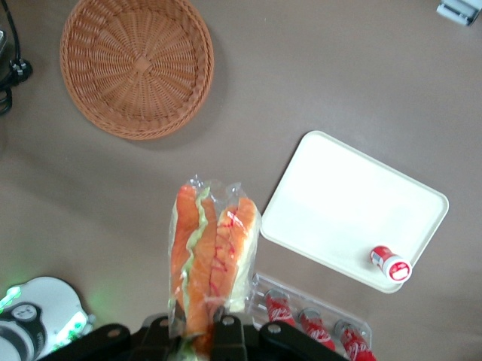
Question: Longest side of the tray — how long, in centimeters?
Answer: 37.9 centimeters

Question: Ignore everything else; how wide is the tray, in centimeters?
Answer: 26.8 centimeters

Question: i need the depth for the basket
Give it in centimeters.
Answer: 59.0 centimeters

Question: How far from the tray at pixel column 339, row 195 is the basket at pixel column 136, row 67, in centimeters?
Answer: 50.9 centimeters

